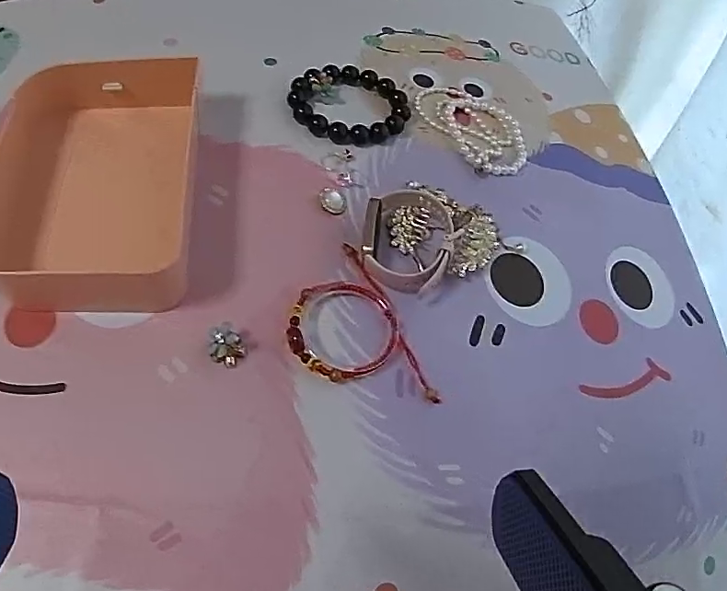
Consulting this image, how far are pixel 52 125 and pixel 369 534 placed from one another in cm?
35.4

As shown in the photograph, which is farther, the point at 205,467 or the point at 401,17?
the point at 401,17

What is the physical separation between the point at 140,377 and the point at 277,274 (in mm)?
103

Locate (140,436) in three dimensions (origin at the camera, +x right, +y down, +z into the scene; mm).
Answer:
(-117, 76, 279)

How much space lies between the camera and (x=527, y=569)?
0.325 feet

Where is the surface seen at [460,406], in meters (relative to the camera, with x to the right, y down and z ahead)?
(0.058, 0.063, 0.324)

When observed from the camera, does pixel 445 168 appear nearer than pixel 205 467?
No

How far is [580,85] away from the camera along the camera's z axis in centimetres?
51.0

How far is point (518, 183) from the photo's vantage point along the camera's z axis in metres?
0.42

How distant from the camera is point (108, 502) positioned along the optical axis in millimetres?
258

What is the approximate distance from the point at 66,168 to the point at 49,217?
44 mm

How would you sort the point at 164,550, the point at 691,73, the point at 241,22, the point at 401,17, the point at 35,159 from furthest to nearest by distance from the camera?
the point at 401,17
the point at 241,22
the point at 691,73
the point at 35,159
the point at 164,550

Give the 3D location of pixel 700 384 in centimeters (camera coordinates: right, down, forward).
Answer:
(25.8, 6.2, 36.9)

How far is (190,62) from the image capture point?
36.0cm

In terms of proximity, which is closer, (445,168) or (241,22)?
(445,168)

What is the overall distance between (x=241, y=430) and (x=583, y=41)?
0.53 m

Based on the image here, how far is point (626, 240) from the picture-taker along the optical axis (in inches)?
16.46

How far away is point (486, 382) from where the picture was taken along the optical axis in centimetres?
33.5

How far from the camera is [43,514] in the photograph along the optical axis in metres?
0.25

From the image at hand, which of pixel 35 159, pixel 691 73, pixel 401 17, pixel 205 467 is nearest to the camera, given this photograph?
pixel 205 467

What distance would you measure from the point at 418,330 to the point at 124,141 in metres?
0.24

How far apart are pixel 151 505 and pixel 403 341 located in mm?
170

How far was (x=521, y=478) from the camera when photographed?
0.358 feet
